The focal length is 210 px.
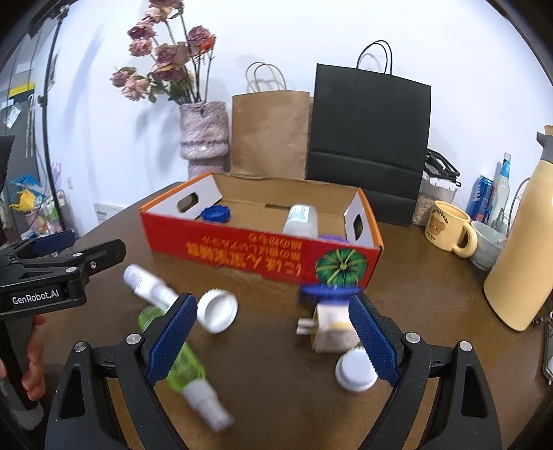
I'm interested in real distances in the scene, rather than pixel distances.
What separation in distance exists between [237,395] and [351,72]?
52.2 cm

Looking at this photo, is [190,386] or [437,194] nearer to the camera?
[190,386]

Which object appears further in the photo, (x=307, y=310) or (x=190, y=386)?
(x=307, y=310)

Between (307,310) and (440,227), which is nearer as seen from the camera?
(307,310)

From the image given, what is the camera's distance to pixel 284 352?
6.87 inches

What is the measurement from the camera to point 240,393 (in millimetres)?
136

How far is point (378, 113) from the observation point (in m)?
0.332

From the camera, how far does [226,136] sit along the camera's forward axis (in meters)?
0.494

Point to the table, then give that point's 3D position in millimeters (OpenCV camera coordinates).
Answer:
(277, 381), at (3, 123, 148)

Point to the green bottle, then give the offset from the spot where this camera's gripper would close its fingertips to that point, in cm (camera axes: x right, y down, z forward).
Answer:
(183, 367), offset (-6.9, 6.3, -0.3)

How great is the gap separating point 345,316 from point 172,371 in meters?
0.149

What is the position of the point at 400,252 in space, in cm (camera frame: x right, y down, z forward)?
(22.2, 3.1, 32.3)

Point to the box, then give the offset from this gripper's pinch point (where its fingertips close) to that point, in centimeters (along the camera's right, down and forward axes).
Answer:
[242, 249], offset (-3.7, -1.9, 11.6)

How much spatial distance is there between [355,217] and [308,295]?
0.206 meters

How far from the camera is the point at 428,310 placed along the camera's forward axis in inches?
8.14

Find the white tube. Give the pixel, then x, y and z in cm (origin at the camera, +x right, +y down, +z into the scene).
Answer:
[149,284], at (-13.9, 5.5, 20.3)

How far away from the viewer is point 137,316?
0.627ft

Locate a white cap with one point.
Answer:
[218,310]

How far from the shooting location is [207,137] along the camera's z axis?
0.452 metres

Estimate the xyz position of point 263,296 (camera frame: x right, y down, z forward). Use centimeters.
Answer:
(-1.1, 7.1, 23.6)

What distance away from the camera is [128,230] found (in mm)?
353

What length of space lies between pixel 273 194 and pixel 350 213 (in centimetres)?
16.5

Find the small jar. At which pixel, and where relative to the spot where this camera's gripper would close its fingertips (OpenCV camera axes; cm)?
(302, 223), offset (3.3, -5.1, 12.4)
